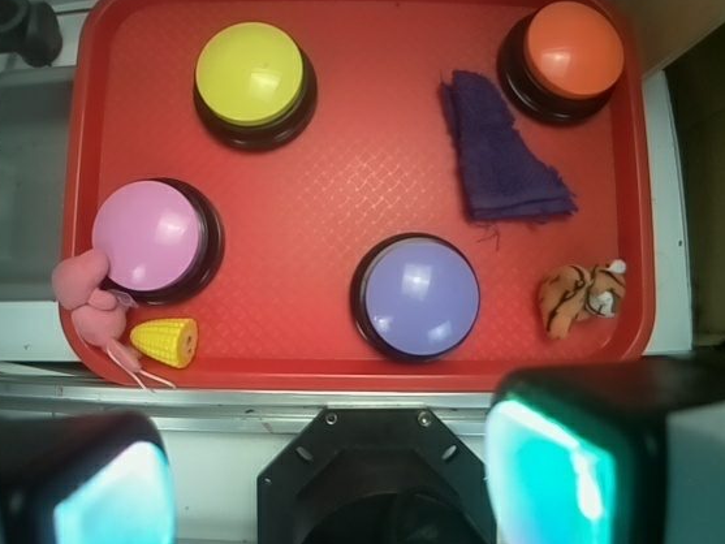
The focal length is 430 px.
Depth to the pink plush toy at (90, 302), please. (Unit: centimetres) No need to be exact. Approx. 25 centimetres
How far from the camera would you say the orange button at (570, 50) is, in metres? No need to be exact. Approx. 0.28 metres
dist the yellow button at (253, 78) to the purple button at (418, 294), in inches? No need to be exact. Approx. 7 inches
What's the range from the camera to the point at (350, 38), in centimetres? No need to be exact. Approx. 31 centimetres
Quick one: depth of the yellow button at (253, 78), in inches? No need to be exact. Approx. 10 inches
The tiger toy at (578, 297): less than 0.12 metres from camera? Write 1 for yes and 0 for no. 0
